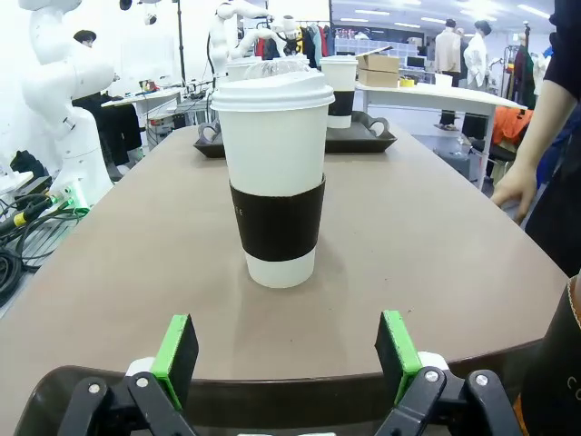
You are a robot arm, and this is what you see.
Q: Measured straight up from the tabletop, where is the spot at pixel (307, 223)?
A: Approx. 62 mm
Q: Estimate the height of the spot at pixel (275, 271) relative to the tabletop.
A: Approx. 21 mm
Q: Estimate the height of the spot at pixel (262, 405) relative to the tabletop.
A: Approx. 20 mm
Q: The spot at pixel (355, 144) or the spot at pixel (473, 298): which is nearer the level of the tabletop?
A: The spot at pixel (473, 298)
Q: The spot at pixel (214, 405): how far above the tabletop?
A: Approx. 19 mm
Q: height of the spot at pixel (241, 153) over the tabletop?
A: Approx. 122 mm
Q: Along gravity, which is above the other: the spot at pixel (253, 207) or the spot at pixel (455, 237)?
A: The spot at pixel (253, 207)
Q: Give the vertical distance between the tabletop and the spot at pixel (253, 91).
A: Approx. 164 mm
